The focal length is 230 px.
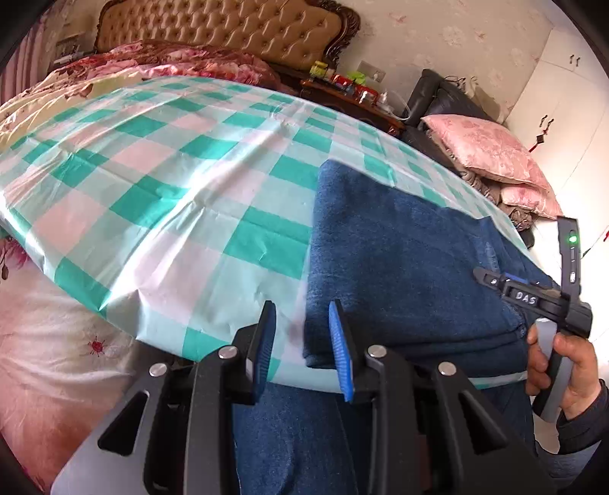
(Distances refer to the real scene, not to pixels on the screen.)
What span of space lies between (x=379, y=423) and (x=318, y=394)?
10.2 centimetres

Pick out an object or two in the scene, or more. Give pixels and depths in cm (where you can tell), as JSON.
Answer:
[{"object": "tufted tan headboard", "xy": [228, 27]}, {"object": "green-and-white checked sheet", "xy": [160, 167], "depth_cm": 19.2}]

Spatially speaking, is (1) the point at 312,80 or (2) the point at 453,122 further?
(1) the point at 312,80

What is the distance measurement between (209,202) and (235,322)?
105mm

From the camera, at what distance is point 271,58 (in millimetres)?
1075

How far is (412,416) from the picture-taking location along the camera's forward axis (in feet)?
0.151

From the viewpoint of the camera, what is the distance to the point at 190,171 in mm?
204

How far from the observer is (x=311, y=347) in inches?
4.80

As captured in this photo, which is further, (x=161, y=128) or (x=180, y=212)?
(x=161, y=128)

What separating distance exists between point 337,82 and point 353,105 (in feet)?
0.843

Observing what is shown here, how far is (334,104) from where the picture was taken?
98.2 centimetres

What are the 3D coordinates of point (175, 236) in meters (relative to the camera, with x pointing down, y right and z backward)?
(-0.010, -0.092, -0.151)

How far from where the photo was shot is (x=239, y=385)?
66 mm

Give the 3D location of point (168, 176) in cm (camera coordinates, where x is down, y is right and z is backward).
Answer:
(-7.0, -12.8, -18.8)

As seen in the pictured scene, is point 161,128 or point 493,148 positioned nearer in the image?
point 161,128

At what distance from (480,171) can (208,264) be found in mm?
1001

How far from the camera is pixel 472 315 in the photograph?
0.583 feet

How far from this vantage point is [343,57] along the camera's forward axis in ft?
3.606
